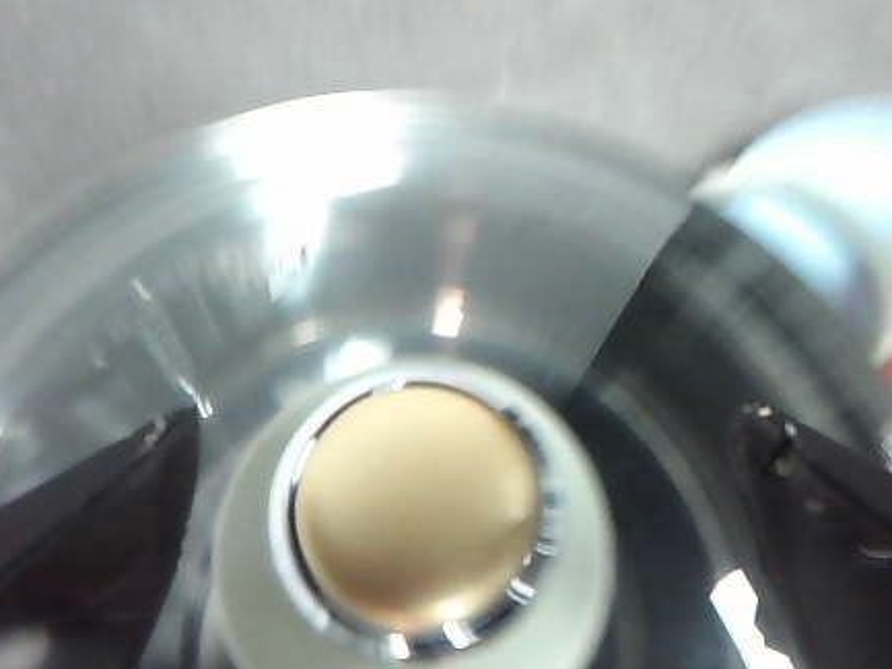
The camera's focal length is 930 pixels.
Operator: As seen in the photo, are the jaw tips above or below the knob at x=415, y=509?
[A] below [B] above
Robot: [B]
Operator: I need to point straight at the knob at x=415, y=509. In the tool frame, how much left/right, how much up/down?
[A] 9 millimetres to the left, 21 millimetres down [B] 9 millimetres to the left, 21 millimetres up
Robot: [A]
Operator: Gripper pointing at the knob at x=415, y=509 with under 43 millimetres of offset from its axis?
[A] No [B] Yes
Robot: [B]
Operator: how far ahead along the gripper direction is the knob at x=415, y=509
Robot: 11 millimetres
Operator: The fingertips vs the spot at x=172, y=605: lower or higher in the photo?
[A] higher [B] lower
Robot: [A]
